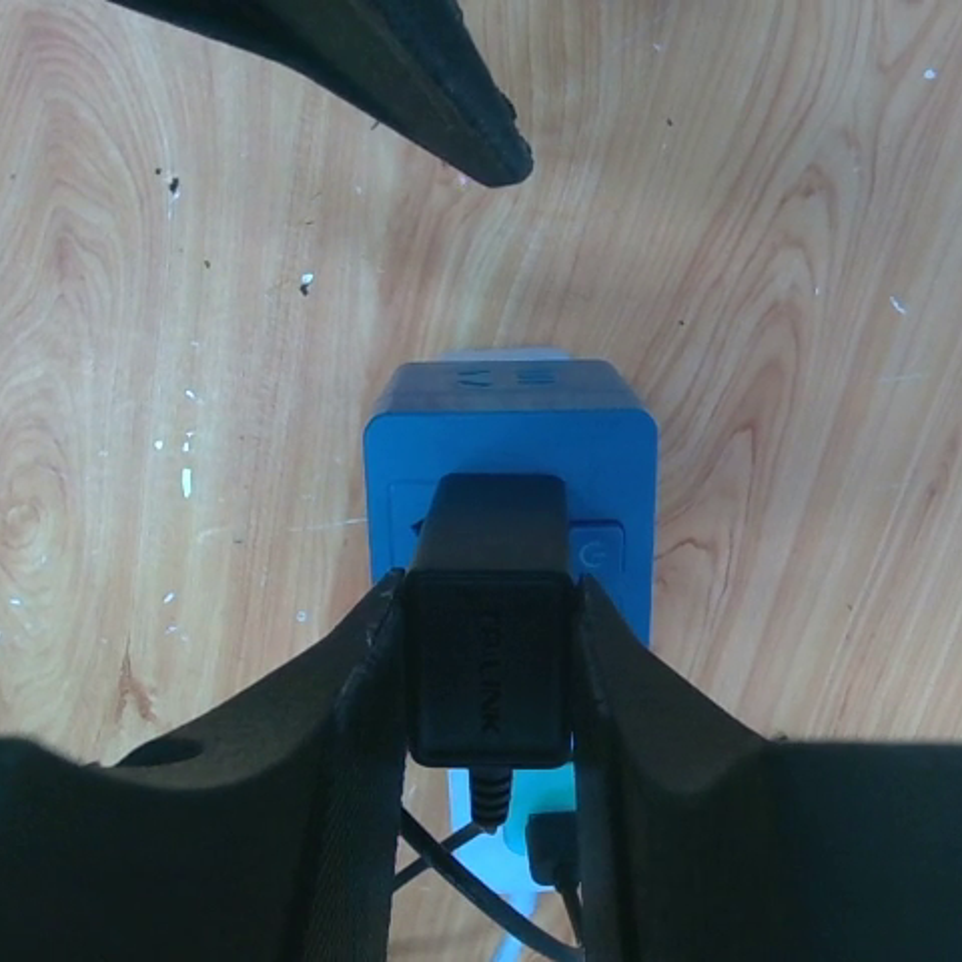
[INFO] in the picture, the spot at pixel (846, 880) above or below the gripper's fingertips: Below
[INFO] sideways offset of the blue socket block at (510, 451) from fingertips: Right 0.2 cm
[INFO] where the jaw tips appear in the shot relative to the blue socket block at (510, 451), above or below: Below
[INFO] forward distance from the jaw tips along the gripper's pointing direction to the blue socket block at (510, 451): 2.8 cm
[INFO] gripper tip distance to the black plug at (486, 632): 2.8 cm
